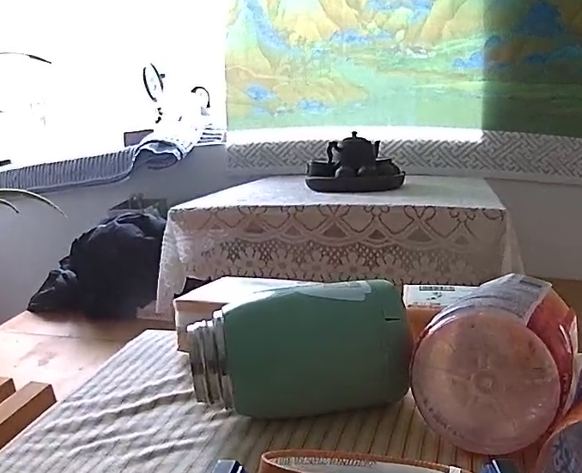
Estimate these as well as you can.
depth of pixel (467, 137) It's 1.61 metres away.
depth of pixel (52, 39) It's 2.49 metres away.
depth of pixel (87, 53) It's 2.43 metres away.
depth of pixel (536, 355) It's 0.23 metres away.
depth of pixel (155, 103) It's 2.46 metres away.
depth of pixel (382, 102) It's 1.66 metres away.
